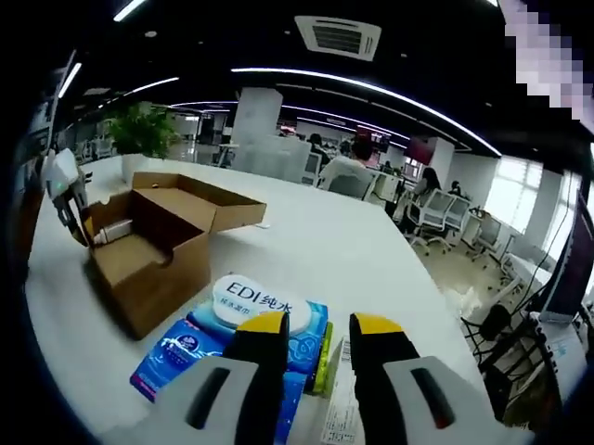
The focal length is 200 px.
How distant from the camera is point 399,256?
0.527 meters

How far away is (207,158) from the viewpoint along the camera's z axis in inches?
169.68

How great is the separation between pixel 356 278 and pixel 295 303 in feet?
0.704

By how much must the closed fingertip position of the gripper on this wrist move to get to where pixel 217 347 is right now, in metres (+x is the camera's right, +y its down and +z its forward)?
(-0.093, 0.051, 0.008)

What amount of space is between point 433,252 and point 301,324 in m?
3.322

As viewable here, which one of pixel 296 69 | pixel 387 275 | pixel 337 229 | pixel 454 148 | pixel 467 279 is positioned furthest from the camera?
pixel 454 148

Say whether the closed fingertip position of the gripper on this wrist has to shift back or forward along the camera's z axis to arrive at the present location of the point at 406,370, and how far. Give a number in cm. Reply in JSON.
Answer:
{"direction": "back", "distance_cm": 7.7}

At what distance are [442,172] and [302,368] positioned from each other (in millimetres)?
6247

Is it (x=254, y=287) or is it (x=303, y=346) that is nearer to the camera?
(x=303, y=346)

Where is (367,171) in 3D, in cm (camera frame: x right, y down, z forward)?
(51.2, -50.3, 167.5)

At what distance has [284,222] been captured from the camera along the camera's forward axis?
55.3cm

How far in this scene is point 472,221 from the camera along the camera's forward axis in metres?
3.369

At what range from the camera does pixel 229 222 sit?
0.280 meters

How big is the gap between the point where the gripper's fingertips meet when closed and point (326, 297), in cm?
20.1

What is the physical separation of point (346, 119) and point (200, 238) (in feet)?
17.702

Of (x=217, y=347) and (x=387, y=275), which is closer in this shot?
(x=217, y=347)

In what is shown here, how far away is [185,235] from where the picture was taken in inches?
10.09

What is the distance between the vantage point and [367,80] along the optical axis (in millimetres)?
2808

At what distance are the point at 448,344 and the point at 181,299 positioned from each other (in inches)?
17.35

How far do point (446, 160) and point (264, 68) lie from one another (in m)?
5.384

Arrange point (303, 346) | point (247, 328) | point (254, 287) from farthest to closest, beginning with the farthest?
point (254, 287)
point (303, 346)
point (247, 328)

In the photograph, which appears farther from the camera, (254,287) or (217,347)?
(254,287)

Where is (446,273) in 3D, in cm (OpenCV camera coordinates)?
(192.7, 64.6, 223.1)

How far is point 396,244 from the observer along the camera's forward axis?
1.984 ft

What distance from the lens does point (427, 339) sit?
9.90 inches

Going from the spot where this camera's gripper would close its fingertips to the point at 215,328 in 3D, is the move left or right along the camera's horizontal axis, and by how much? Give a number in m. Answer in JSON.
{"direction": "left", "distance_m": 0.101}

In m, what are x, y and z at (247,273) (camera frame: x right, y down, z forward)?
(-0.111, 0.080, 0.326)
